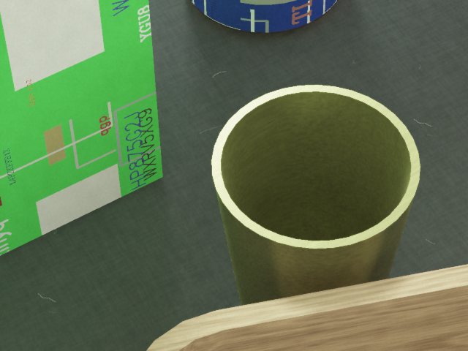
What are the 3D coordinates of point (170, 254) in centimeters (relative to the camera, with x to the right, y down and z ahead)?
(-2.5, 3.1, 62.9)

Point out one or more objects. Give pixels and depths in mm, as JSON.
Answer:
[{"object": "cup", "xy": [313, 191], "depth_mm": 589}]

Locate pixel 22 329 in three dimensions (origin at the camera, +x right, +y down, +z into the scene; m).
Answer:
(-0.081, 0.059, 0.609)

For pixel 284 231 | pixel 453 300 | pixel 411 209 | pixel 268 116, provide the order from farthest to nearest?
pixel 411 209 > pixel 284 231 > pixel 268 116 > pixel 453 300

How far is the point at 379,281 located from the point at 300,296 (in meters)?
0.027

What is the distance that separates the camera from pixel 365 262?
0.529 meters

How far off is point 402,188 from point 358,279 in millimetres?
36

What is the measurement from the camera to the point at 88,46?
1.871ft

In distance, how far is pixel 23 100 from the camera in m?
0.571

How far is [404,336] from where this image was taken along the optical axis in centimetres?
53.4

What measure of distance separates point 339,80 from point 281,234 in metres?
0.107

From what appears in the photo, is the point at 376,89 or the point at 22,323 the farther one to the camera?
the point at 376,89

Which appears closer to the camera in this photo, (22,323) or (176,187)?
(22,323)

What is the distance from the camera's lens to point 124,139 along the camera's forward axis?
62.0 centimetres

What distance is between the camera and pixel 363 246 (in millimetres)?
518

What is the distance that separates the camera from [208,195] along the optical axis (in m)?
0.647

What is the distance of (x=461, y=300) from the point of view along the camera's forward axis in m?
0.524

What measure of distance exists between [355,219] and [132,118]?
9.5cm
